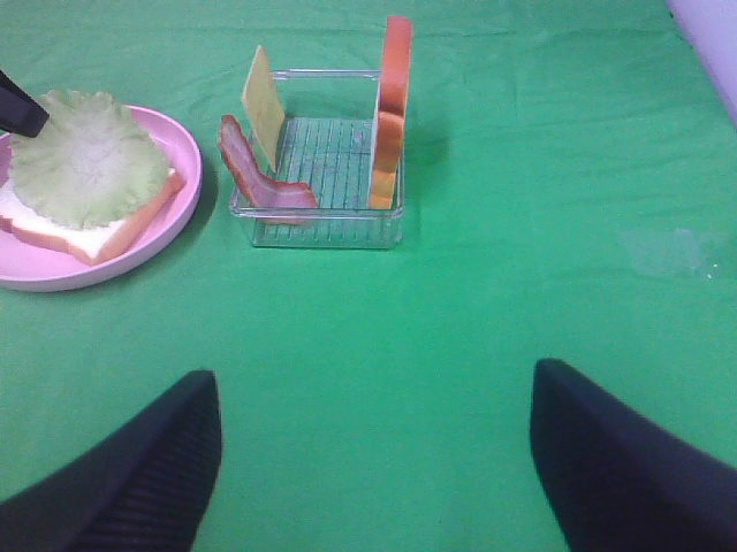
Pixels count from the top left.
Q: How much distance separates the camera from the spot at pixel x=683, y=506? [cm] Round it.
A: Looks like 7 cm.
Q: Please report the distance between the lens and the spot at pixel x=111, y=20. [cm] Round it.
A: About 72 cm.
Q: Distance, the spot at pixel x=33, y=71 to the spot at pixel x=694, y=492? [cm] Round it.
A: Close to 74 cm.
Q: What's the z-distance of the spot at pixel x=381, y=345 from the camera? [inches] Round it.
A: Somewhere near 16 in.
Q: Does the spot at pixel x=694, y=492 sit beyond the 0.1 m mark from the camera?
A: No
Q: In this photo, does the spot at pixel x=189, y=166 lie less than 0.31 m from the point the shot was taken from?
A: No
